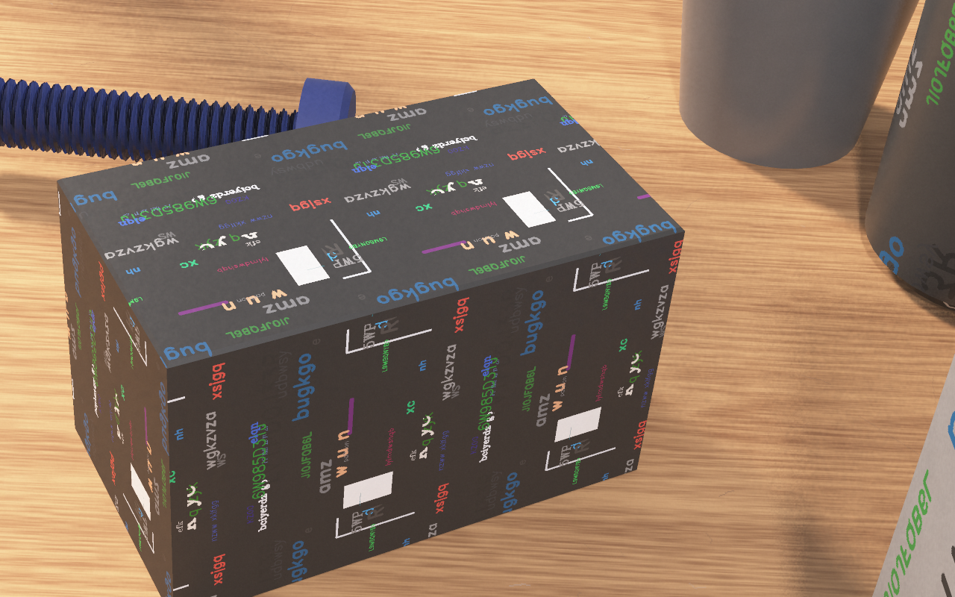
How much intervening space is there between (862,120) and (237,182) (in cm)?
23.6

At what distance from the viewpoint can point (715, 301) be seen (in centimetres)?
48.5

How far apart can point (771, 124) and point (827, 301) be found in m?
0.066

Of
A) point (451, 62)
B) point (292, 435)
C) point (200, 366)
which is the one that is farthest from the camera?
point (451, 62)

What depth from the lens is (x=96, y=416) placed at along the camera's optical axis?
1.306 feet

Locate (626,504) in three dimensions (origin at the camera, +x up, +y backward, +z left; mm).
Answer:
(-49, -420, -36)

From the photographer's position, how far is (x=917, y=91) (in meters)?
0.468

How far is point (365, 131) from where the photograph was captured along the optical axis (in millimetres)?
401

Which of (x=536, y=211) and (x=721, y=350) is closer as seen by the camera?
(x=536, y=211)

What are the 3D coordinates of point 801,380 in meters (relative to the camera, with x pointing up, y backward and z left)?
(-0.022, -0.462, -0.085)

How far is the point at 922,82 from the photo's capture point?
0.465 m

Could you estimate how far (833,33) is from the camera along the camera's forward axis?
0.503 m

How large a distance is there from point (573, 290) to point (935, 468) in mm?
109

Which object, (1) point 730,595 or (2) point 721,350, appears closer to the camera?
(1) point 730,595

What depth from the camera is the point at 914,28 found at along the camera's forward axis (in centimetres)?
61.7

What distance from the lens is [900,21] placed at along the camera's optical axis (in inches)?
20.20

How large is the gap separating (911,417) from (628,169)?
124mm
